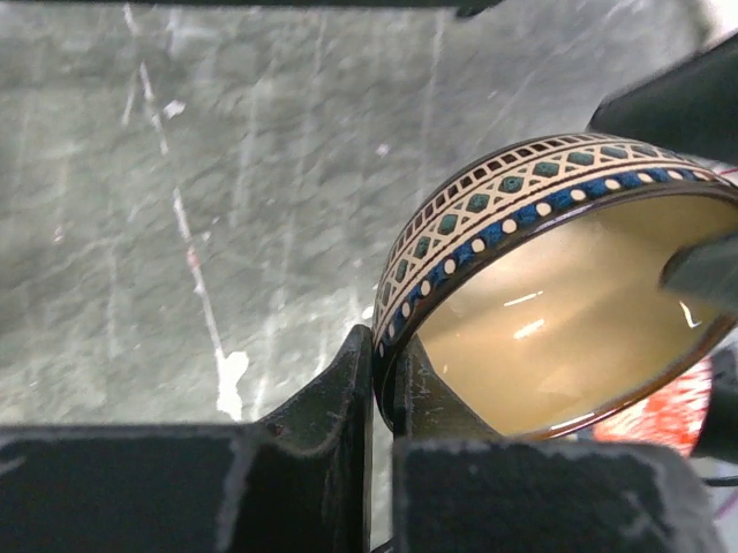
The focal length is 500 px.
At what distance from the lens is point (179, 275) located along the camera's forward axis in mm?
241

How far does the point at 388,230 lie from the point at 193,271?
0.11m

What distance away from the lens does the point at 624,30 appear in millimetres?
402

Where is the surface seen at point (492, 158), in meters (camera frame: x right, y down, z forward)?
(0.031, -0.029, 0.122)

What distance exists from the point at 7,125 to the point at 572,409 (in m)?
0.24

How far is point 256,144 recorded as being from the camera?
0.26 m

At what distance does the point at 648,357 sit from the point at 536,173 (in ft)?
0.30

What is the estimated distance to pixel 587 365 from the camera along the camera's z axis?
164 mm

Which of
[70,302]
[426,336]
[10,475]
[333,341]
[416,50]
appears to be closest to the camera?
[10,475]

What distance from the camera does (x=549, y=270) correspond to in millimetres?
152

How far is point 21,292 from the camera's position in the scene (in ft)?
0.70

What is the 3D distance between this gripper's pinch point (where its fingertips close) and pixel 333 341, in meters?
0.13

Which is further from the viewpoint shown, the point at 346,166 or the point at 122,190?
the point at 346,166

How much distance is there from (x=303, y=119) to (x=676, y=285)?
208mm

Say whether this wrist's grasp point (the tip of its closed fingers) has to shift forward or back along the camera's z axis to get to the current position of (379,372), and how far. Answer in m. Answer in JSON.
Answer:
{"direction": "back", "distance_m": 0.044}

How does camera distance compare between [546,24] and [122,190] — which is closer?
[122,190]

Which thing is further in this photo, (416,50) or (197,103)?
(416,50)

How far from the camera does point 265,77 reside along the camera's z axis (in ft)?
0.85

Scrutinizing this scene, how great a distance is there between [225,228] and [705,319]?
20.7 centimetres

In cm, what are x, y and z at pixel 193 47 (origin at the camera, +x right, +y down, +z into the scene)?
(-8.3, -10.9, 24.5)

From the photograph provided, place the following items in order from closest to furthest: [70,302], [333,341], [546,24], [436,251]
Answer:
[436,251] < [70,302] < [333,341] < [546,24]

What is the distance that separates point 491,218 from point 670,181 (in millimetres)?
37

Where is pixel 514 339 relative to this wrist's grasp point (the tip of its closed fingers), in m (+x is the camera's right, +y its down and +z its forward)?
(0.041, 0.002, 0.013)

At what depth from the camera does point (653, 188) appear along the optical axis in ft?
0.31

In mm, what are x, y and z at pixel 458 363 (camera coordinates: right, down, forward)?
(29, 28, 156)

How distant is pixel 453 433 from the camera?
0.07 meters

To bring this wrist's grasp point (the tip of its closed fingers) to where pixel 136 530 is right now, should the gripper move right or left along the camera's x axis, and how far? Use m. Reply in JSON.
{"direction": "left", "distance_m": 0.021}
